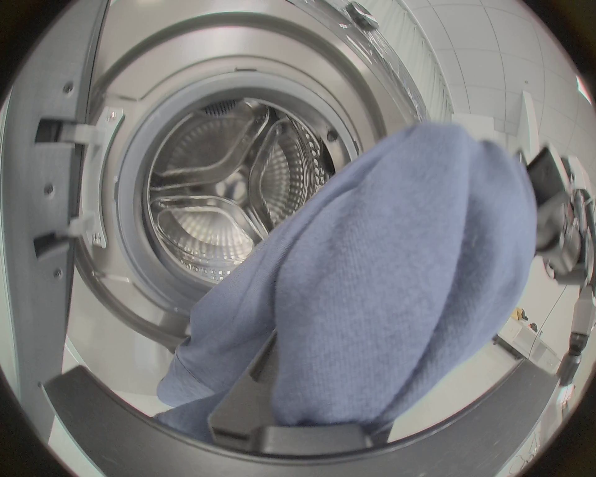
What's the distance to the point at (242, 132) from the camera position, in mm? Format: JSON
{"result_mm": 364}

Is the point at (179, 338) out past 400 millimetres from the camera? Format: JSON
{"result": false}

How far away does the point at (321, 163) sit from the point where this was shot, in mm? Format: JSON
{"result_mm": 254}

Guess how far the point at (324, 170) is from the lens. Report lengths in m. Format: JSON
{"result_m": 0.264}

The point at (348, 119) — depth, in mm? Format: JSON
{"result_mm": 184}

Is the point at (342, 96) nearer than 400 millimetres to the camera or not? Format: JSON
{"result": true}

